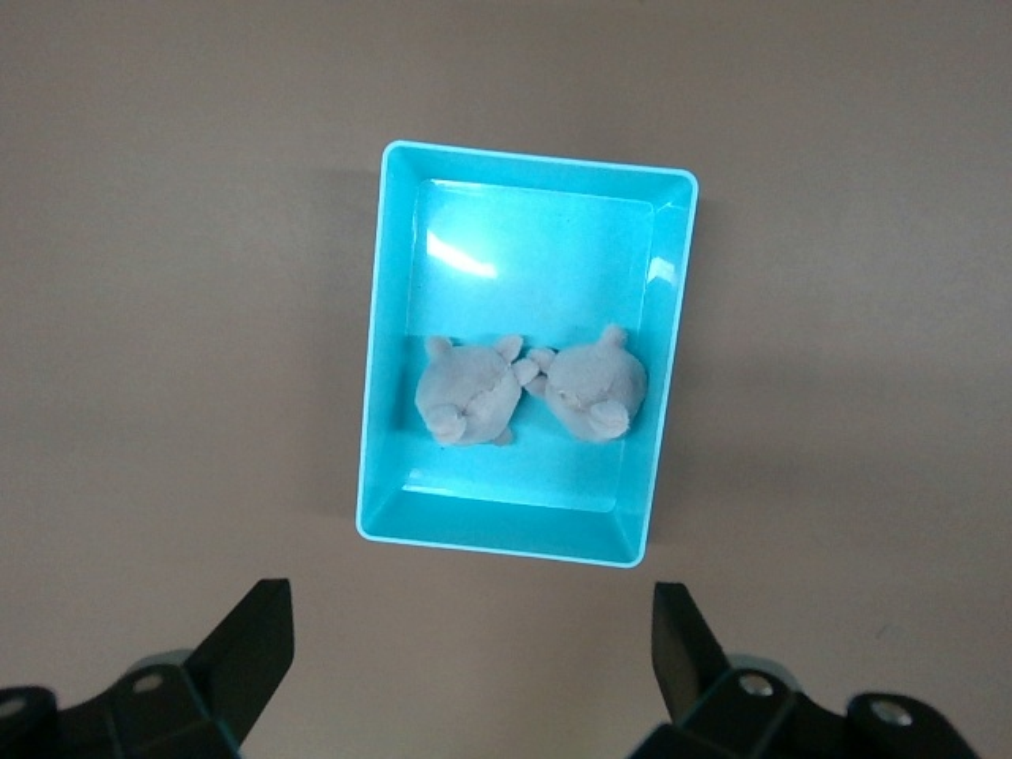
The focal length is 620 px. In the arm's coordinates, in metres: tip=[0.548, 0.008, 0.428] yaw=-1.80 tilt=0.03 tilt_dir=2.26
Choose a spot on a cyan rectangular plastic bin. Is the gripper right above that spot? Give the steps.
Cyan rectangular plastic bin: pixel (396, 317)
Where the gripper would land: (508, 408)
Offset right in the image ≈ -0.097 m
Offset up in the image ≈ 0.082 m
Image right, in the arm's axes = (cos(yaw), sin(yaw)) = (cos(-1.80), sin(-1.80)) = (-0.227, -0.974)
Image up, in the arm's axes = (-sin(yaw), cos(yaw)) = (0.974, -0.227)
Move = offset right × image right + offset up × image up = -0.097 × (-0.227, -0.974) + 0.082 × (0.974, -0.227) = (0.102, 0.076) m
Goal = tip + move = (0.548, 0.008) + (0.102, 0.076) = (0.650, 0.084) m
Distance to move = √(0.102² + 0.076²) = 0.127 m
Lined up (within 0.02 m)? 0.127 ≥ 0.02, so no
